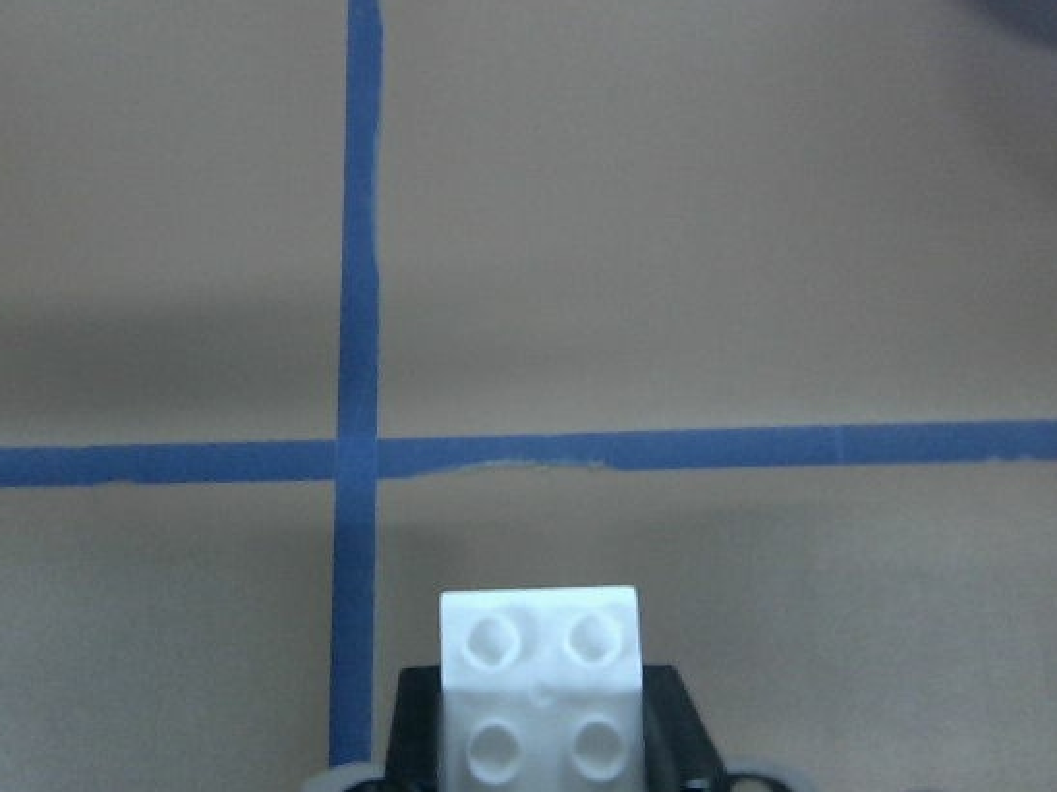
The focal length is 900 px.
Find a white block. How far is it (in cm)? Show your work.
Pixel: (543, 723)
Edge pixels: (443, 697), (640, 692)
Apparent size = √((640 - 443)² + (697 - 692)²) = 197 px
Actual size ≈ 3.1 cm
Distance = focal length × actual size / apparent size = 900 × 3.1 / 197 = 14.2 cm
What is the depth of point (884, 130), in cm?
23.5
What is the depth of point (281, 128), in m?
0.24
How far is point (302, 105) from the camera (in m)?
0.24
